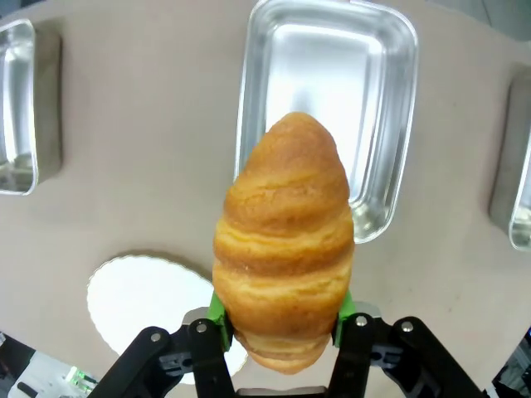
**Question:** Jaw opening for the bread, in inches? Round it.
**Answer:** 2 in

**Question:** Of the two, the shiny container and the bread, which one is farther back?
**Answer:** the shiny container

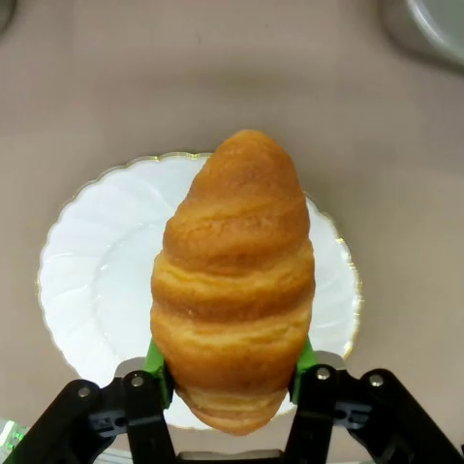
**Question:** Jaw opening for the croissant, in inches? Round it.
**Answer:** 2 in

**Question:** Of the two, the plate and the croissant, which one is farther back?
**Answer:** the plate

